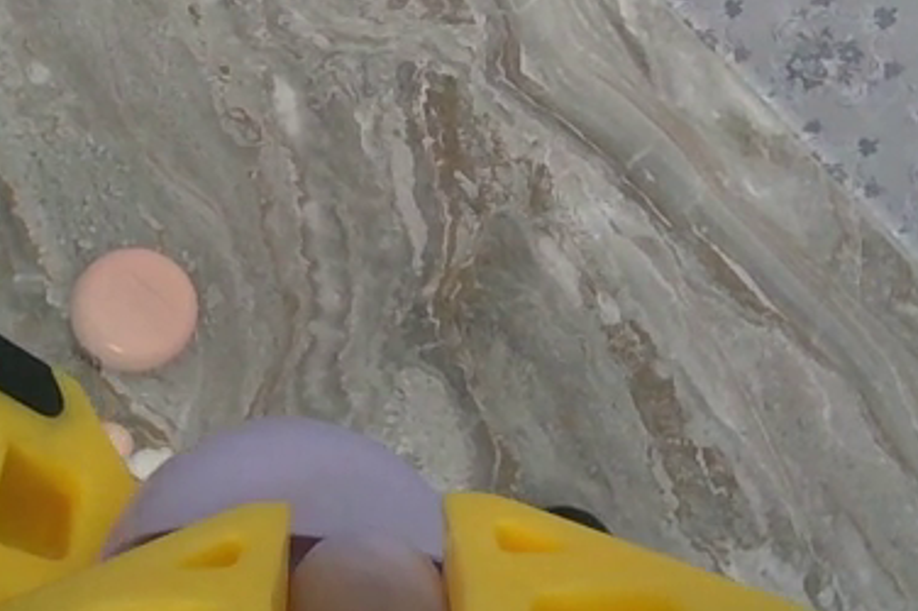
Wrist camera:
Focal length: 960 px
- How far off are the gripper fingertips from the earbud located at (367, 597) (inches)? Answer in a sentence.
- I'd put it at 0.3 inches.
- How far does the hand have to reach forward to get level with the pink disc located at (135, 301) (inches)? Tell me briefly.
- About 9.8 inches.
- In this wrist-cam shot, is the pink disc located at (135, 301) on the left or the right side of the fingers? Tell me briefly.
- Should be left.
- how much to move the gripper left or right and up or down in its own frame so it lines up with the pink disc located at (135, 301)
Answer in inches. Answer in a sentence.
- Shift 3.4 inches left and 5.1 inches down.
